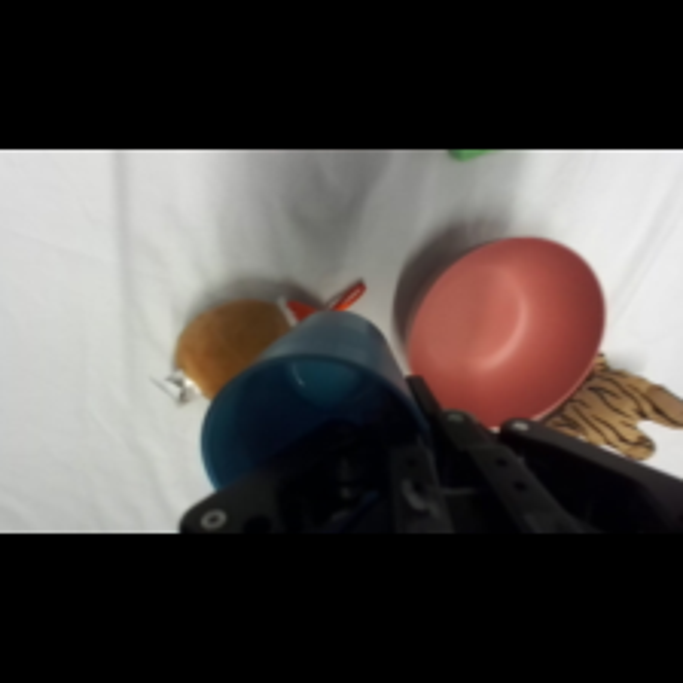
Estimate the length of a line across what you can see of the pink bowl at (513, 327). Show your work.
Actual span: about 16.4 cm
Edges: (448, 270), (569, 391)
Span in the image = sqrt((569 - 448)^2 + (391 - 270)^2) = 171 px
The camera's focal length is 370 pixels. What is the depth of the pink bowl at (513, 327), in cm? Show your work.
Distance = focal length * actual span / span in the image = 370 * 16.4 / 171 = 35.5 cm
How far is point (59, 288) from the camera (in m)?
0.320
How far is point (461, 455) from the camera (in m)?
0.098
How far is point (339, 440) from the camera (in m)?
0.108
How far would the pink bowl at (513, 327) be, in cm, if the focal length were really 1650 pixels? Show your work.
Distance = focal length * actual span / span in the image = 1650 * 16.4 / 171 = 158.2 cm
